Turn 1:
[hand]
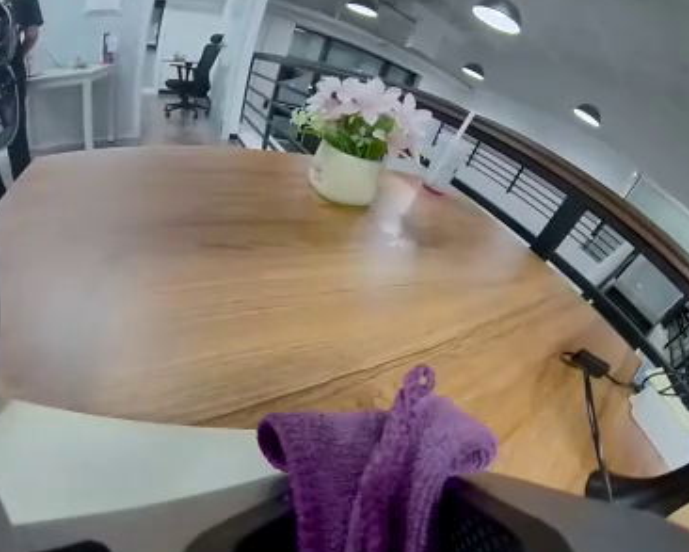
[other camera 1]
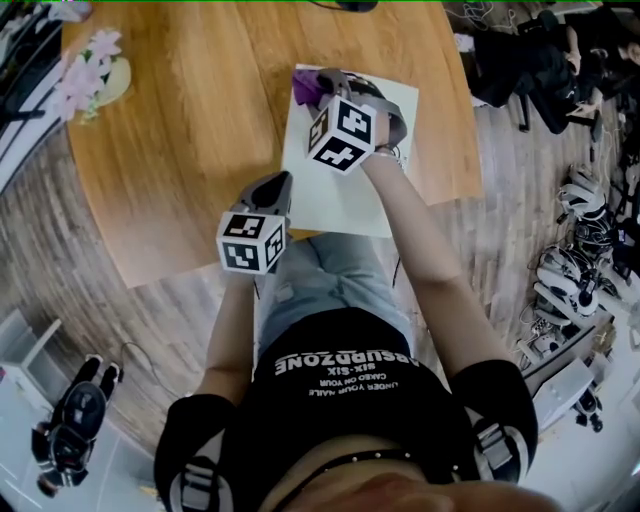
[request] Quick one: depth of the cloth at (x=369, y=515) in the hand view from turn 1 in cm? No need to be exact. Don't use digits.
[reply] seven centimetres
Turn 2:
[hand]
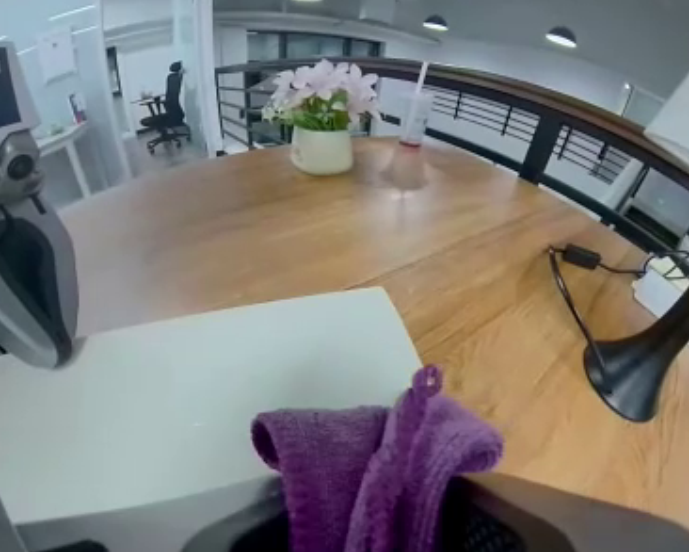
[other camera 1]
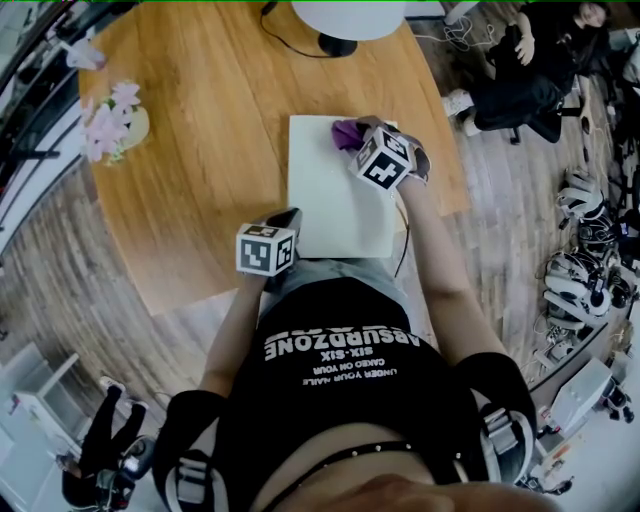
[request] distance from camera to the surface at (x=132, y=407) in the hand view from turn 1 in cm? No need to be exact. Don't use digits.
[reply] fifteen centimetres
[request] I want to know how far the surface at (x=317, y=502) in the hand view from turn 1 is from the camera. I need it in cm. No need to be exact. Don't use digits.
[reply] seven centimetres
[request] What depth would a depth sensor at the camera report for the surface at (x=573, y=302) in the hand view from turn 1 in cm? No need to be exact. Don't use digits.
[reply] forty-eight centimetres
